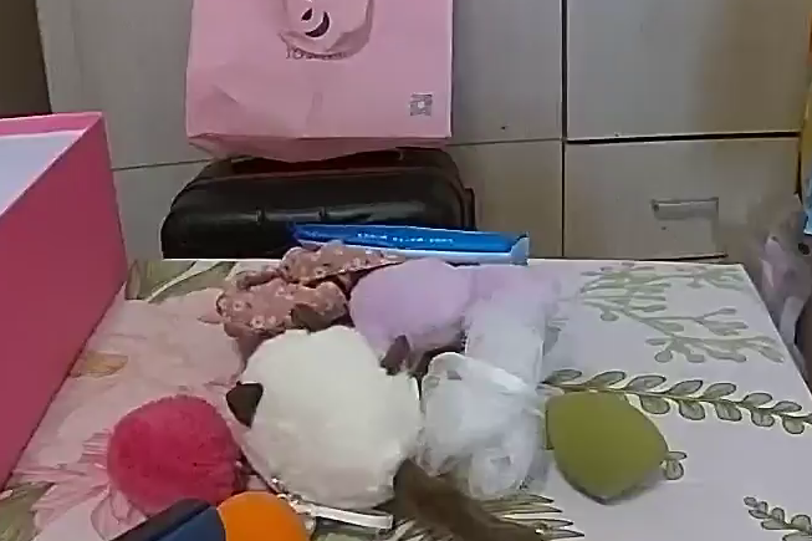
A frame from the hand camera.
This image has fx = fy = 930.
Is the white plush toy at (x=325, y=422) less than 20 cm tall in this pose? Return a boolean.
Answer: True
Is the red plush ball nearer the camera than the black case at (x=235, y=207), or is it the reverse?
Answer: red plush ball
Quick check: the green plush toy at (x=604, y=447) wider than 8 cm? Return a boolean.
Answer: False
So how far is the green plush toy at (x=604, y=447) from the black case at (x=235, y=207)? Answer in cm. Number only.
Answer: 75.4
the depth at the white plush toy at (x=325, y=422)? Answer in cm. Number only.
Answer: 35.3
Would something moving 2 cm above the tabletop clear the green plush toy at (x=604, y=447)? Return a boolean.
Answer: False
